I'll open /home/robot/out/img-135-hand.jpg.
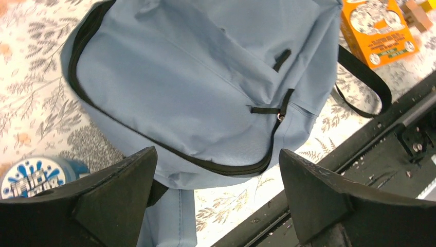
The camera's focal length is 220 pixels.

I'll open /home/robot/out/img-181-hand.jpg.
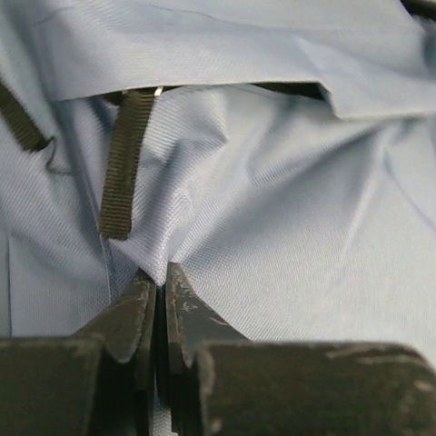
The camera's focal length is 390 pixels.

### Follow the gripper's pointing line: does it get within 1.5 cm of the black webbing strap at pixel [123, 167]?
no

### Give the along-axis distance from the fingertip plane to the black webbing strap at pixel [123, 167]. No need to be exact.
2 cm

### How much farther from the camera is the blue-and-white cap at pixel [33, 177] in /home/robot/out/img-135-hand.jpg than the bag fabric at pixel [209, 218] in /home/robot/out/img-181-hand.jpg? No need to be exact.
7 cm

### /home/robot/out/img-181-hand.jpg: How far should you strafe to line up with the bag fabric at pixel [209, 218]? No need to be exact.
2 cm to the right

